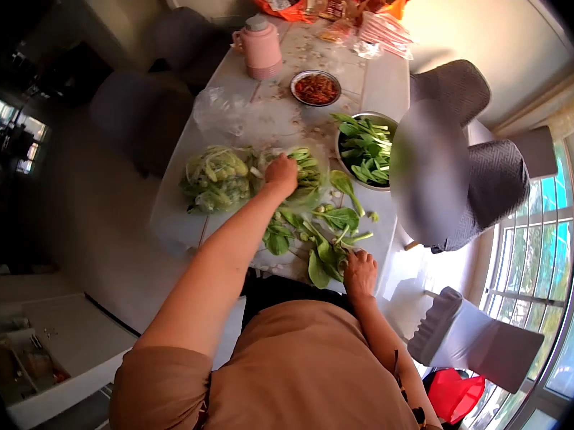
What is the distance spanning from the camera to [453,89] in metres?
0.841

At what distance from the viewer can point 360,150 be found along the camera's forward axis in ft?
1.871

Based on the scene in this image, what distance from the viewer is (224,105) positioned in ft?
2.073

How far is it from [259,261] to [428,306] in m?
1.235

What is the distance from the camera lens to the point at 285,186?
0.485 metres

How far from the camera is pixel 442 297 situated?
1.037 meters

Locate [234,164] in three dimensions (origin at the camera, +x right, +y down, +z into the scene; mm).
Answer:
(-139, -133, 564)

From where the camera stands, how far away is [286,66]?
28.85 inches

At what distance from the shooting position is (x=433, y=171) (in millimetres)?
1008

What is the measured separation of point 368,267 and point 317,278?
14.3 centimetres

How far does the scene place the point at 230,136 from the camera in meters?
0.671

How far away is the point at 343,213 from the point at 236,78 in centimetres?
62.9

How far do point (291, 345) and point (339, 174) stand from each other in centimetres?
48.9

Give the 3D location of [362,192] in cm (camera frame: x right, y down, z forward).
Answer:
(23.3, -7.1, 65.0)

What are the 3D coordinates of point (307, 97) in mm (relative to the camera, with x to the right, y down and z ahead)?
(68, -393, 665)

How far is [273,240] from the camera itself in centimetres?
62.6

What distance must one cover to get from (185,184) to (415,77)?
1.356 m

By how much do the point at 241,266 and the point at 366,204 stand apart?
1.493 ft
